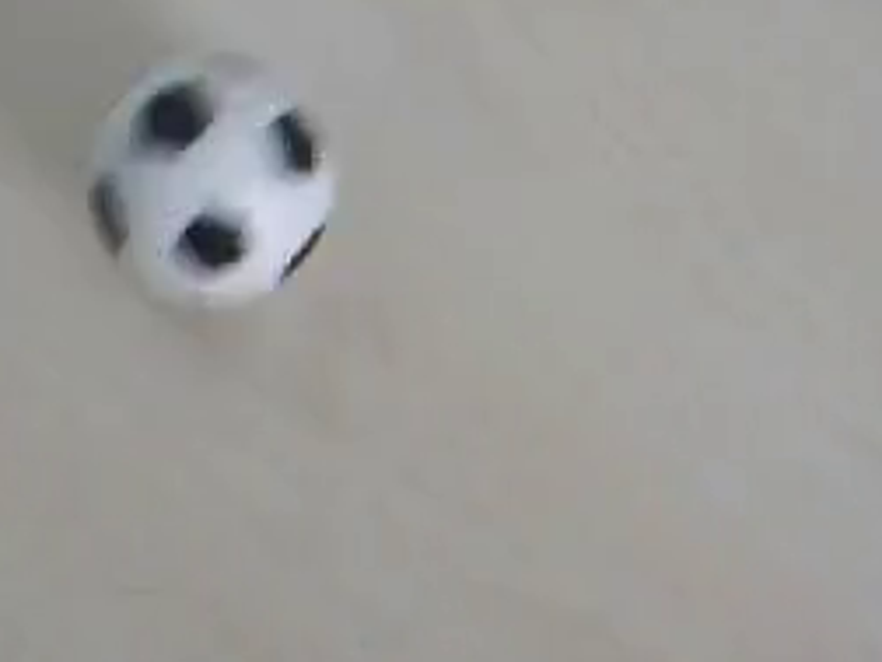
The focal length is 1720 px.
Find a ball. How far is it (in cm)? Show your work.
Pixel: (208, 183)
Edge pixels: (126, 98), (297, 269)
Size in the image = √((297 - 126)² + (269 - 98)²) = 242 px
True size ≈ 3.8 cm
Distance = focal length × true size / size in the image = 1720 × 3.8 / 242 = 27.0 cm
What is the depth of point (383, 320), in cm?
26.6
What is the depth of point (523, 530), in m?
0.257
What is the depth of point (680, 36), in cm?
28.3
